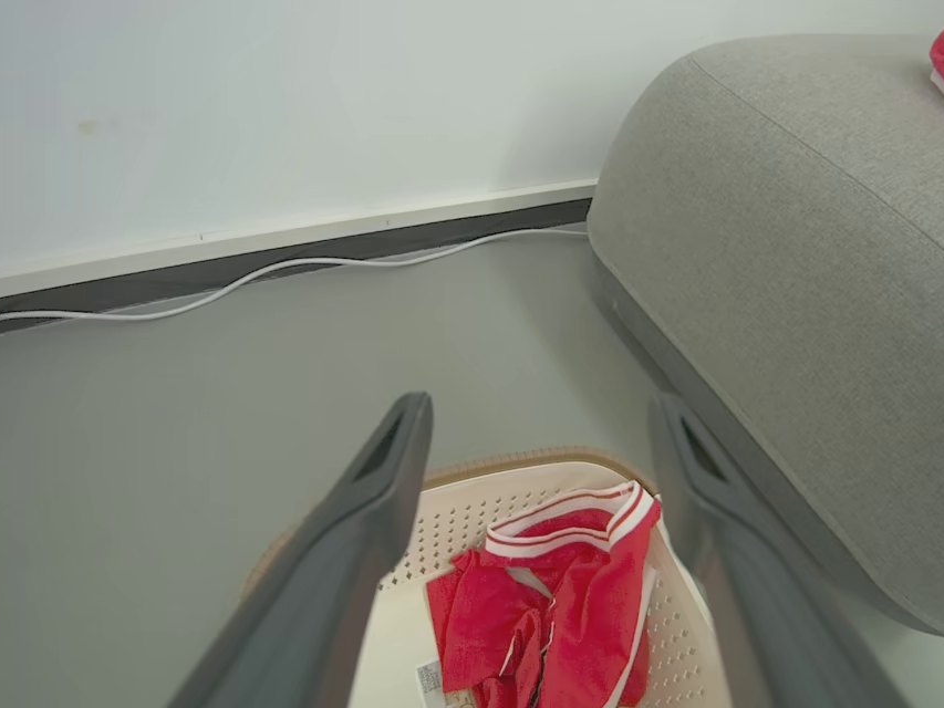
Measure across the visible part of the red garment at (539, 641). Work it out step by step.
Real size ≈ 16.0 cm
Edge pixels: (440, 658), (644, 624)
Size in the image = √((644 - 440)² + (658 - 624)²) = 207 px
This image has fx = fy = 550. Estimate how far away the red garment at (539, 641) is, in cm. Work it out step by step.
Distance = focal length × real size / size in the image = 550 × 16.0 / 207 = 42.5 cm
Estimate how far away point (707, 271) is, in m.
0.492
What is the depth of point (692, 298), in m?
0.518
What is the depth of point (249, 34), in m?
0.456
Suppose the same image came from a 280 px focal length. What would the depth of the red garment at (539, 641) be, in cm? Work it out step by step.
Distance = focal length × real size / size in the image = 280 × 16.0 / 207 = 21.6 cm
